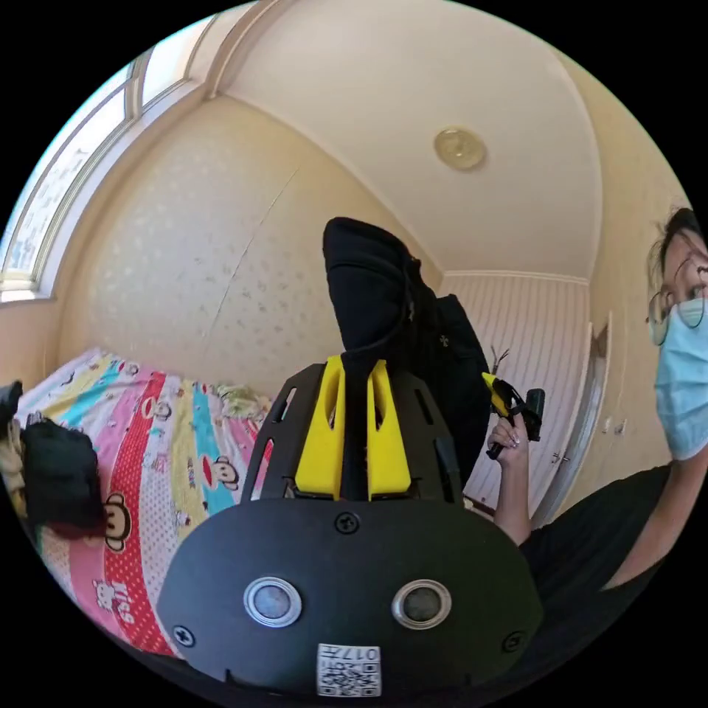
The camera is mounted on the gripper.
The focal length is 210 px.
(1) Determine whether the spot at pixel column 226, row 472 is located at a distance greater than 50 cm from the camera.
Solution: yes
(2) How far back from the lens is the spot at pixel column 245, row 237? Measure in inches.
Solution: Close to 52.6 in.
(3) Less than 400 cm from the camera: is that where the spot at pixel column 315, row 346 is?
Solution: yes
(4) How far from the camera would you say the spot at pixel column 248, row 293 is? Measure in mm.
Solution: It's 1502 mm away.
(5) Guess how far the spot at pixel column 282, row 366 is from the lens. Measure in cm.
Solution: It's about 189.3 cm away.
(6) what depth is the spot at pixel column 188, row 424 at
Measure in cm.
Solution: It's roughly 88.6 cm from the lens.
